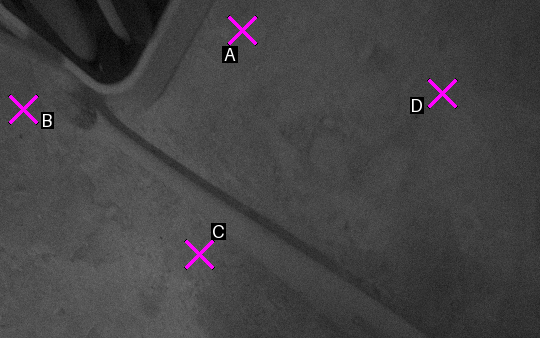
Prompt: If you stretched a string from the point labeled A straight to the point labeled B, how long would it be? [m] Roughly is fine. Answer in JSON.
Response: {"value_m": 0.11}

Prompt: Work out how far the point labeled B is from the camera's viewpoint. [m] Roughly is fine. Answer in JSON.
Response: {"value_m": 0.14}

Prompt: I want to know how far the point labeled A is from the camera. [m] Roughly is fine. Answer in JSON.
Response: {"value_m": 0.13}

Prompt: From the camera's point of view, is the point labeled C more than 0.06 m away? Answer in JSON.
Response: {"value": true}

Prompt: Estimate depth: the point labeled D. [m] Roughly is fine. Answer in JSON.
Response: {"value_m": 0.13}

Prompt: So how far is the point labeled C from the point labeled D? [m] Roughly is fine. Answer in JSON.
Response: {"value_m": 0.10}

